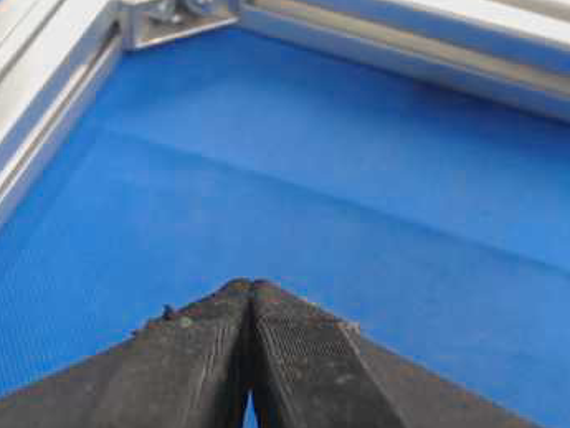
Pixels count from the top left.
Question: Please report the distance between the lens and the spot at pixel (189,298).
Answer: 26.3 cm

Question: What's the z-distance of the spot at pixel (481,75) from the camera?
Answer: 30.5 cm

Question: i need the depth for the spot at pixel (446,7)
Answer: 29.6 cm

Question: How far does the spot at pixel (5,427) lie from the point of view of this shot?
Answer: 8.2 cm

